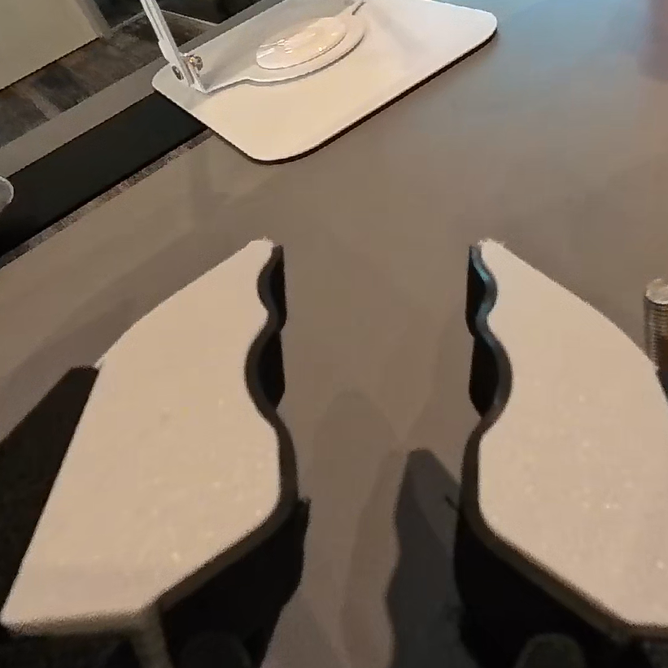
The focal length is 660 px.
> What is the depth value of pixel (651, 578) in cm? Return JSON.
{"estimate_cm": 6.6}
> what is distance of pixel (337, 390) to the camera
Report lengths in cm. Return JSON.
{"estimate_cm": 22.2}
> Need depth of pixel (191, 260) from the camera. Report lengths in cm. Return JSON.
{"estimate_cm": 30.5}
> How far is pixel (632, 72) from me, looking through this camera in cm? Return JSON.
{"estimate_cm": 29.0}
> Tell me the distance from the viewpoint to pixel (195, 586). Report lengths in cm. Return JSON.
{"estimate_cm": 6.8}
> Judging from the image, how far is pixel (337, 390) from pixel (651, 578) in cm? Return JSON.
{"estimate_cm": 15.9}
